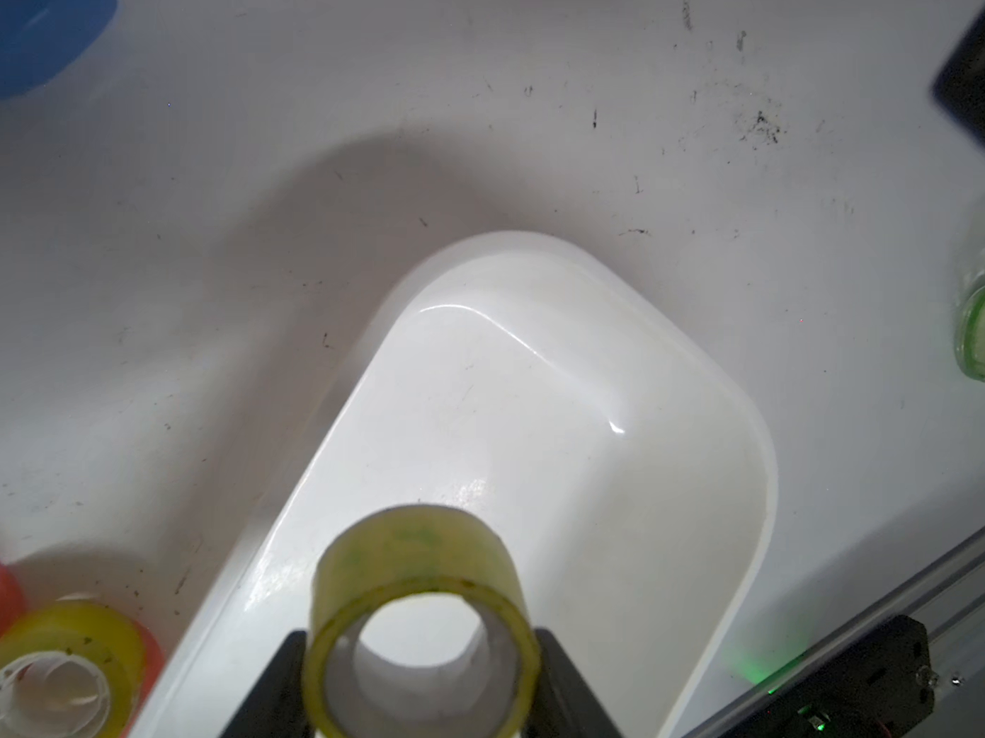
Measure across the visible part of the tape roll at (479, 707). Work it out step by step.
Actual span ~ 3.8 cm
Opposite edges: (311, 627), (540, 653)
Apparent span = sqrt((540 - 311)**2 + (653 - 627)**2) = 230 px
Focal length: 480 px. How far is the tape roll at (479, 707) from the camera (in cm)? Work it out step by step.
Distance from the camera = focal length * actual span / apparent span = 480 * 3.8 / 230 = 7.9 cm
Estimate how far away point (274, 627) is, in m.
0.196
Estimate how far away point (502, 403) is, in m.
0.208
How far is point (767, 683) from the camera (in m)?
0.279
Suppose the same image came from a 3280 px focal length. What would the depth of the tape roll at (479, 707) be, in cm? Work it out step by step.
Distance from the camera = focal length * actual span / apparent span = 3280 * 3.8 / 230 = 54.2 cm
